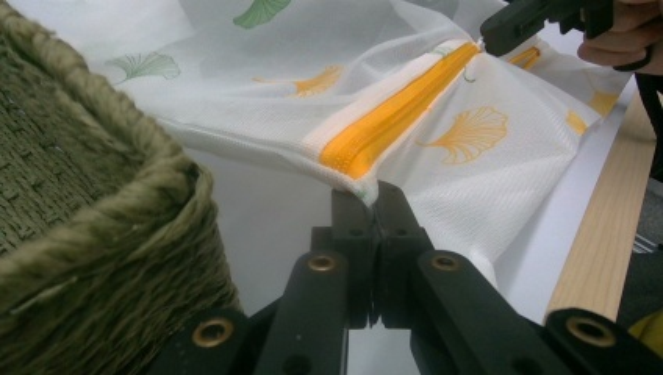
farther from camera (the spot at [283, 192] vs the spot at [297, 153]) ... spot at [283, 192]
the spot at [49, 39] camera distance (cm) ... 7.1
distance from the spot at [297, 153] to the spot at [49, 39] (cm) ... 7.1
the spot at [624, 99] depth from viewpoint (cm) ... 36.9
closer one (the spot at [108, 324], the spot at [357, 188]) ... spot at [108, 324]
